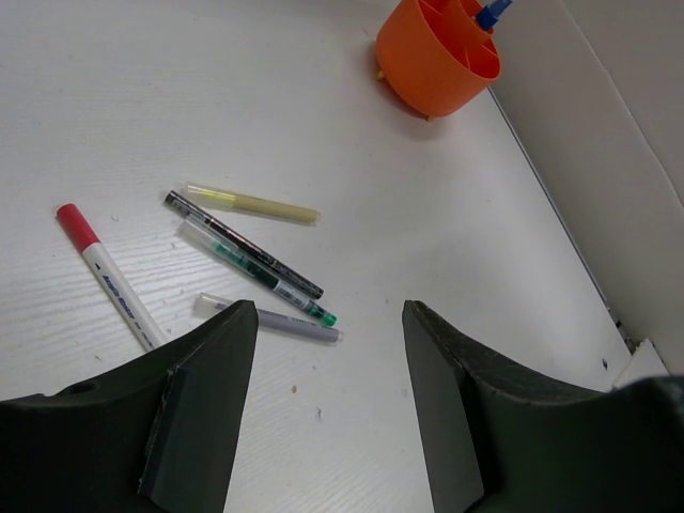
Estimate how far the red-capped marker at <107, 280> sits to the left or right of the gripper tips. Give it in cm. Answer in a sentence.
The lateral shift required before the jaws line up with the red-capped marker at <107, 280> is 14.2 centimetres left.
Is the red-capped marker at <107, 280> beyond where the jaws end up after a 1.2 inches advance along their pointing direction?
yes
